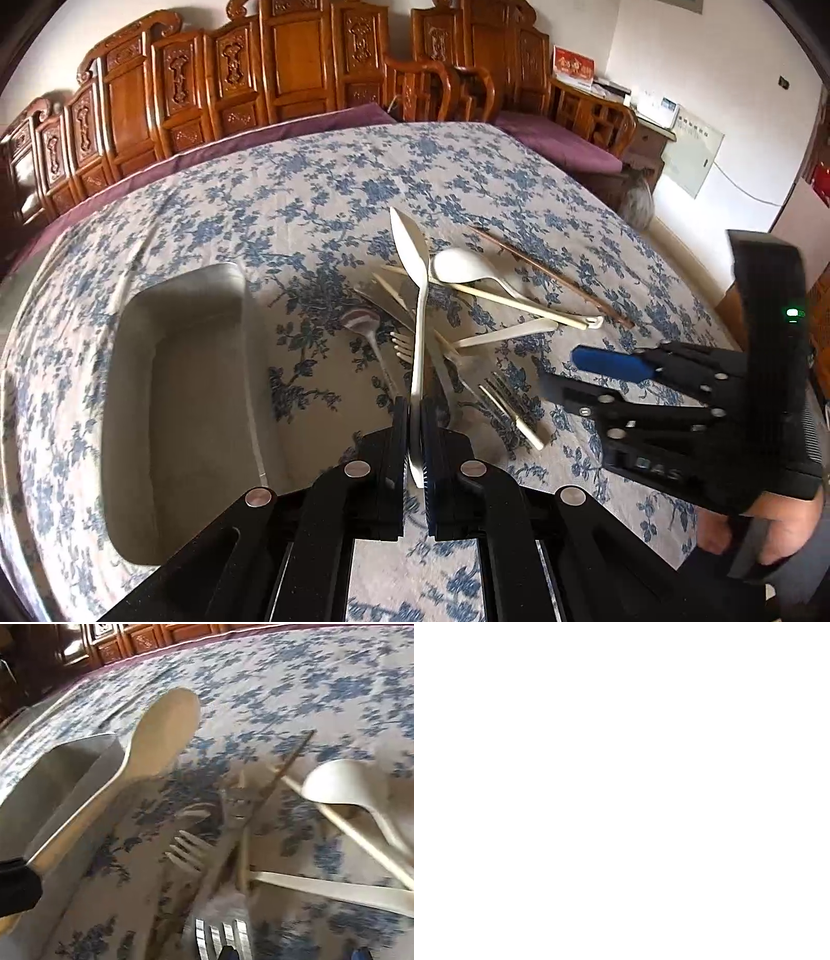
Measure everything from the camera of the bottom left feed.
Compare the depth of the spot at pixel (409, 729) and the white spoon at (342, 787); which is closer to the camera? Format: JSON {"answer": "white spoon at (342, 787)"}
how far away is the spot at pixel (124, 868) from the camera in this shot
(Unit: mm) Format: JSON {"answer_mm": 248}
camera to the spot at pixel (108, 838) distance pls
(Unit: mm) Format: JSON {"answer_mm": 284}
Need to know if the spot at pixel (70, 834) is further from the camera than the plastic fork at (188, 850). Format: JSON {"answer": false}
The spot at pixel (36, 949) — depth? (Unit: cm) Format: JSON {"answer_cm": 21.2}
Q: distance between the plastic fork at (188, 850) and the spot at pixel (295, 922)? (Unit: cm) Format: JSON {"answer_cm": 7.8}
